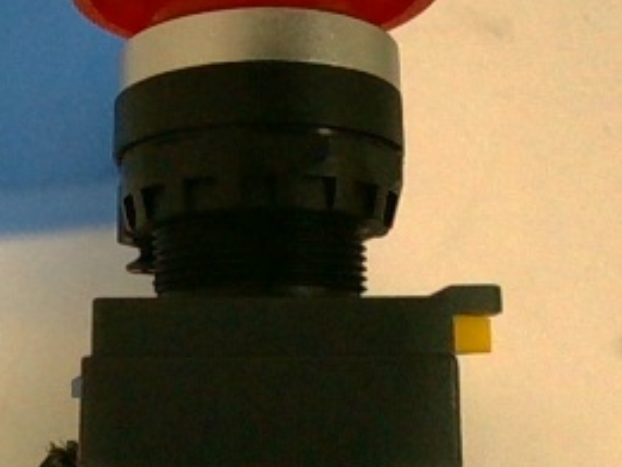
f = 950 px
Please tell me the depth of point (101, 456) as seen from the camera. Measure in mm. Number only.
76
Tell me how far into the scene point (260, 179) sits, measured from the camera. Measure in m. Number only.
0.083
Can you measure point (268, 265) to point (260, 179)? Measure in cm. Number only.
0.8
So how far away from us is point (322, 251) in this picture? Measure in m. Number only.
0.086
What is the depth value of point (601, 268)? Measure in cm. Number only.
31.7
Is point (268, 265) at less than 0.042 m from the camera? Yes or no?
no
